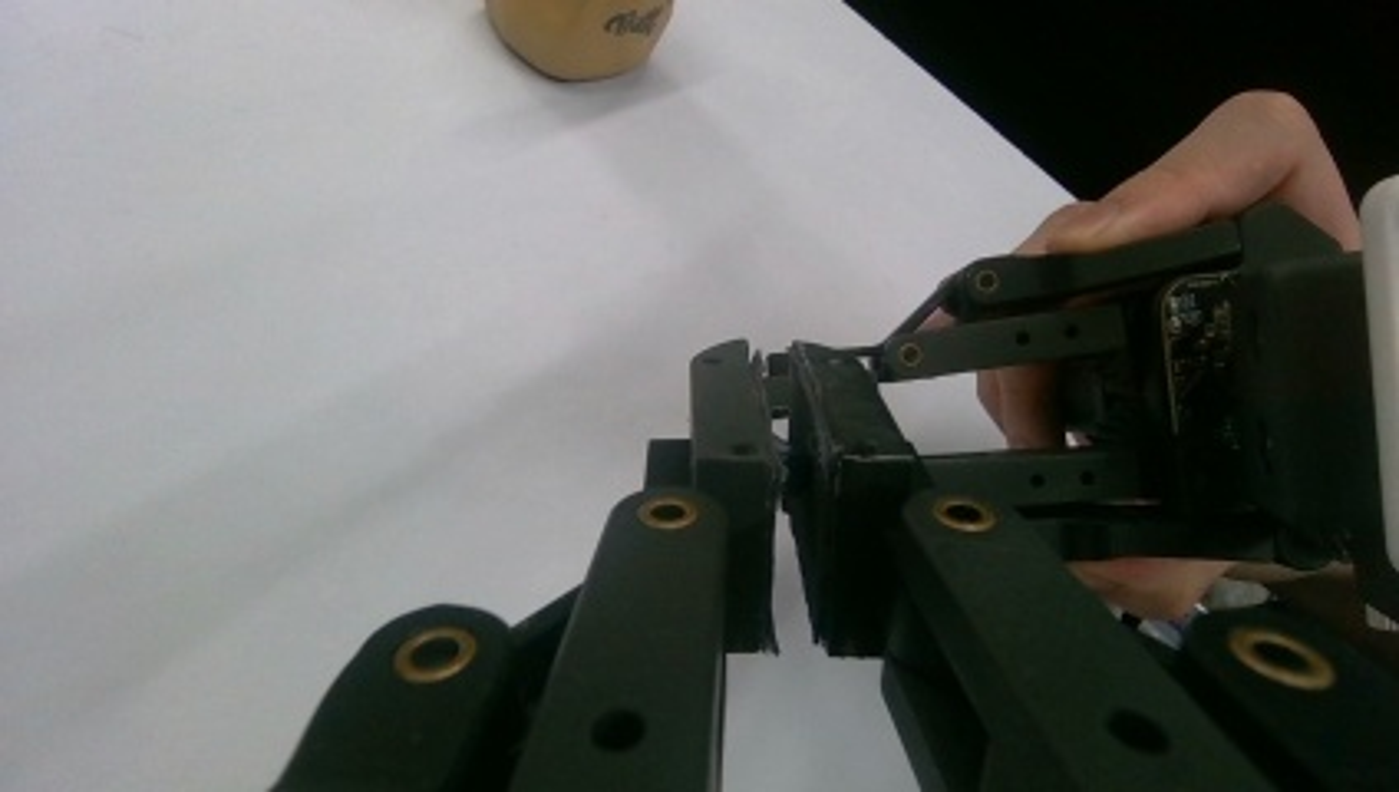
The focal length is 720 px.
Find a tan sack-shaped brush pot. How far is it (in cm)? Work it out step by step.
Location: (585, 41)
Edge pixels: (506, 39), (654, 39)
Span in the image = 654 − 506 = 148 px
Actual span ≈ 6.6 cm
Distance from the camera = focal length × actual span ÷ span in the image = 720 × 6.6 ÷ 148 = 32.1 cm
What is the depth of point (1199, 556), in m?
0.14
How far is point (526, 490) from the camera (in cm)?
21.5
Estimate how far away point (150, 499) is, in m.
0.17
